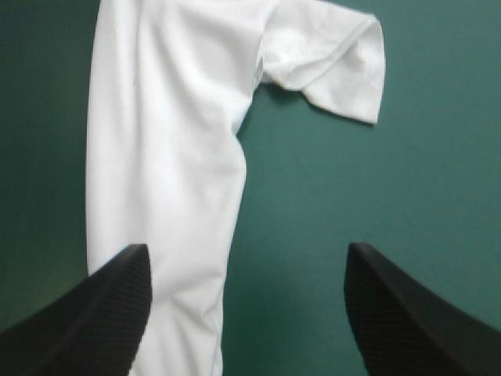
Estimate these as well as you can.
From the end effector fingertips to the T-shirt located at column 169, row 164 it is 6.9 inches.
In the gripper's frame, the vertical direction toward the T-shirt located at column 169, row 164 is down.
